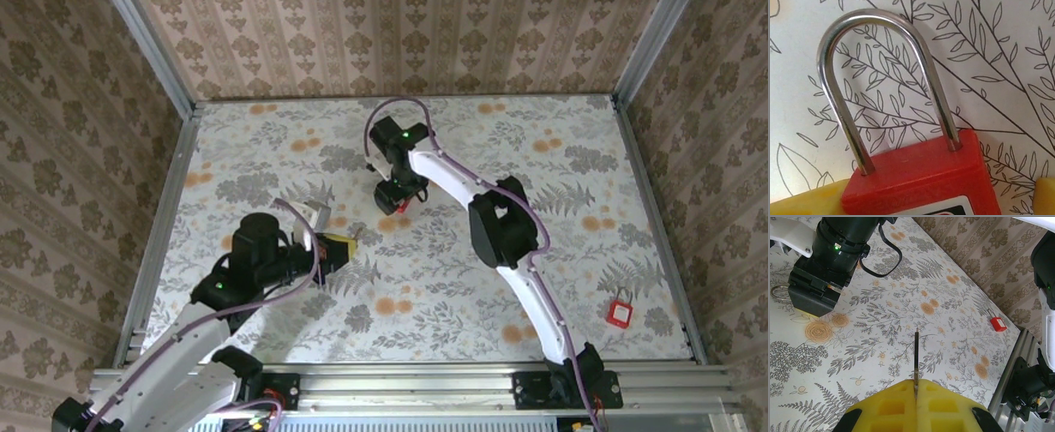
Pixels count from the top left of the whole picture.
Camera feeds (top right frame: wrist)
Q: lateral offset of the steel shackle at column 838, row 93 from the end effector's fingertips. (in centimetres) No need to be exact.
left 3
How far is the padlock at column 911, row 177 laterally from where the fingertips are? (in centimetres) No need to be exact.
left 1
